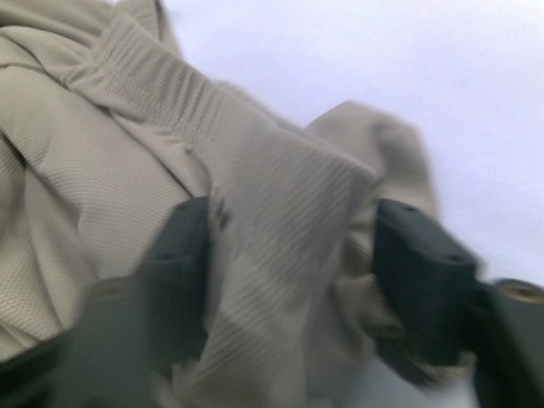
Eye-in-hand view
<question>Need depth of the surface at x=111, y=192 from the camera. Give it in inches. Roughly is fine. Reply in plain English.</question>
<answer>The surface at x=111, y=192 appears at a camera distance of 5 inches.</answer>
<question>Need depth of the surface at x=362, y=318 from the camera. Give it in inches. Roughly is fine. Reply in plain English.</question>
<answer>The surface at x=362, y=318 appears at a camera distance of 4 inches.</answer>
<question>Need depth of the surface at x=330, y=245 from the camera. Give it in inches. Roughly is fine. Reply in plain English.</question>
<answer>The surface at x=330, y=245 appears at a camera distance of 4 inches.</answer>
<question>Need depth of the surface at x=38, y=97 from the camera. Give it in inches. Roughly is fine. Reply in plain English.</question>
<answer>The surface at x=38, y=97 appears at a camera distance of 6 inches.</answer>
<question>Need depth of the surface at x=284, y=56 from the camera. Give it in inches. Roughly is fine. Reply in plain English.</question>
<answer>The surface at x=284, y=56 appears at a camera distance of 8 inches.</answer>
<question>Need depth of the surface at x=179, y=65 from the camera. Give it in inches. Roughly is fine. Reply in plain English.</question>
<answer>The surface at x=179, y=65 appears at a camera distance of 6 inches.</answer>
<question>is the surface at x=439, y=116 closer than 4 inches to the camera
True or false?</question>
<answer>false</answer>
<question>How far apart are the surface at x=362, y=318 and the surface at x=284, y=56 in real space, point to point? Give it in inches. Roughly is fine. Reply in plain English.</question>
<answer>Taking depth into account, the surface at x=362, y=318 and the surface at x=284, y=56 are 6 inches apart.</answer>
